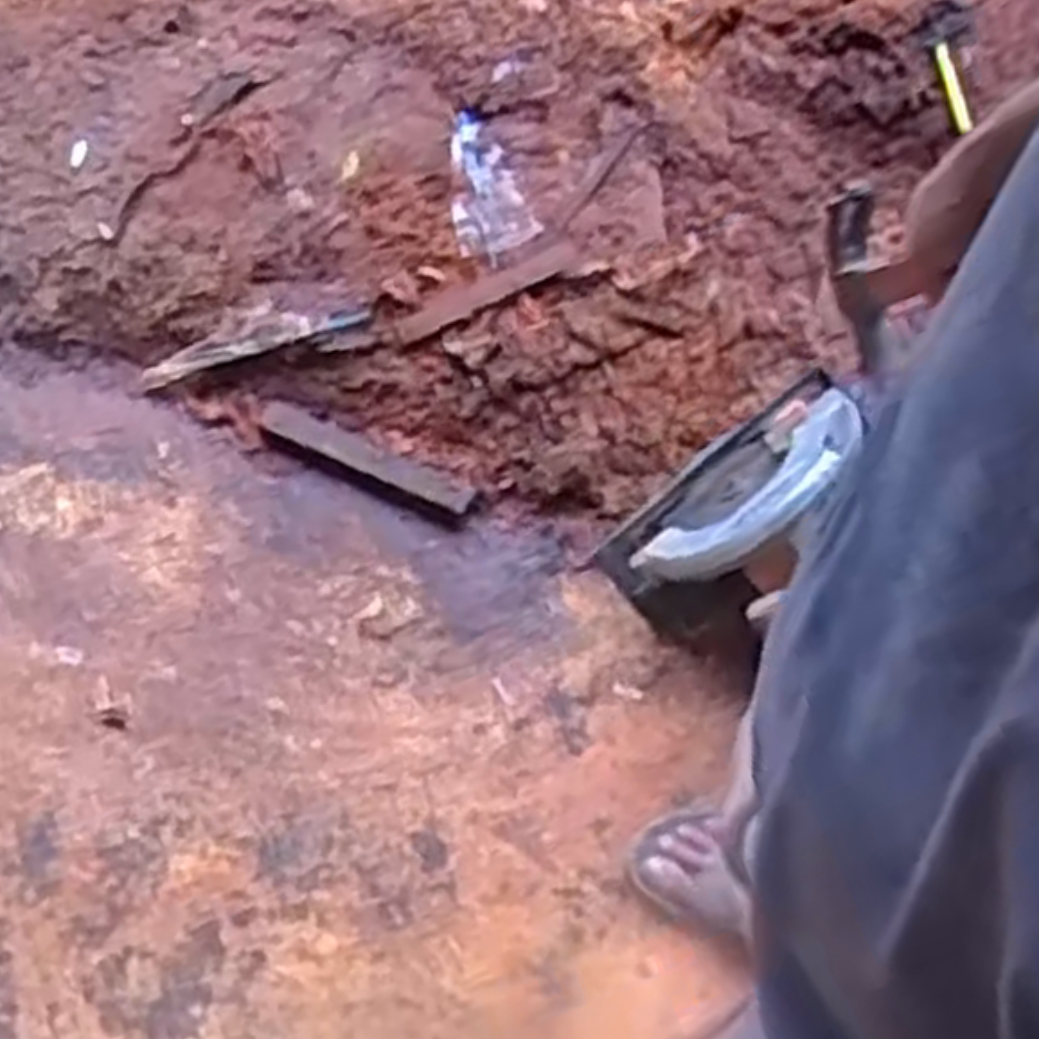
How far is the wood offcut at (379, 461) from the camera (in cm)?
159.2
